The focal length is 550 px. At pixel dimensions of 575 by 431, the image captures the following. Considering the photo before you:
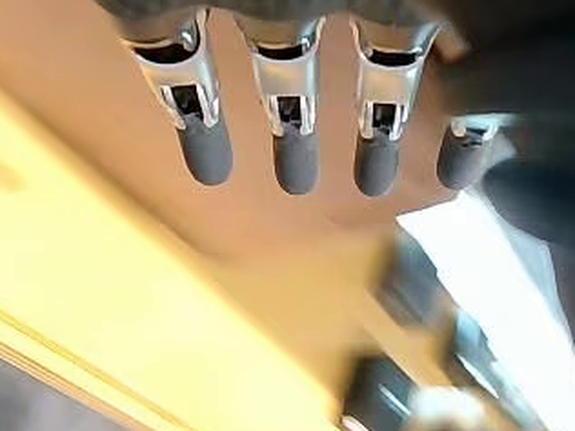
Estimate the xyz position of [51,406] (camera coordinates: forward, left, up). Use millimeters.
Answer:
(621, 255, -210)

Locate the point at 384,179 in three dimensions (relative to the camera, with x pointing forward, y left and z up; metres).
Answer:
(0.174, -0.031, 0.012)

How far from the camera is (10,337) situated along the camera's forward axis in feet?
1.401

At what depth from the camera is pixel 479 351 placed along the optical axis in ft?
2.954

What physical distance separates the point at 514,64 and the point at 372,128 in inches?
3.65

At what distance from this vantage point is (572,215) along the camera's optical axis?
6.3cm

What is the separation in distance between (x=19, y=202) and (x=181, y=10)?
1.320 feet

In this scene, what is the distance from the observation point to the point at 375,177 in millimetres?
174

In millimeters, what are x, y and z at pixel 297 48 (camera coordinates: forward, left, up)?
(131, -3, 38)

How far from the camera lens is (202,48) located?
12.3 centimetres

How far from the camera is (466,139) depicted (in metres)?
0.132

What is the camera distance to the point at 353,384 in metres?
0.682

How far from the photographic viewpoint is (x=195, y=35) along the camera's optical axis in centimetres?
11.3

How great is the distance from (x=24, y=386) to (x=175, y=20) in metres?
0.604

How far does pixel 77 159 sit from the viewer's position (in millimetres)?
492
